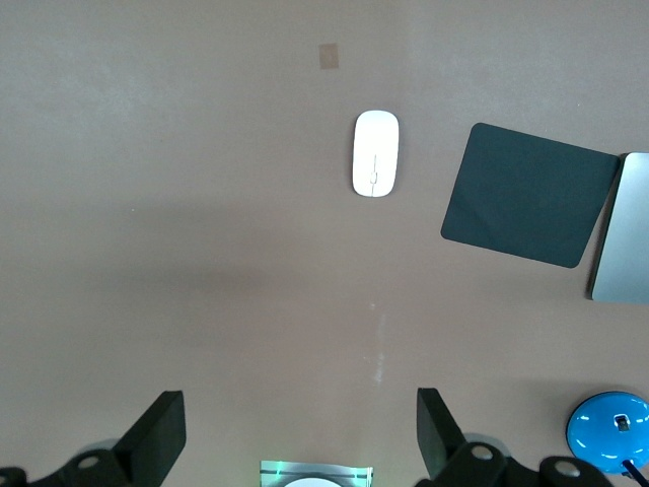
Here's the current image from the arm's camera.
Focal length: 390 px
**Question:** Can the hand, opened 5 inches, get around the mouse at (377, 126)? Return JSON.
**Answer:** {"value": true}

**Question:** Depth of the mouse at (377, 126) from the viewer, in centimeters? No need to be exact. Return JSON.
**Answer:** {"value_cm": 51}

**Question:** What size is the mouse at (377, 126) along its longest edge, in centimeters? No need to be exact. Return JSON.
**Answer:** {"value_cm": 11}

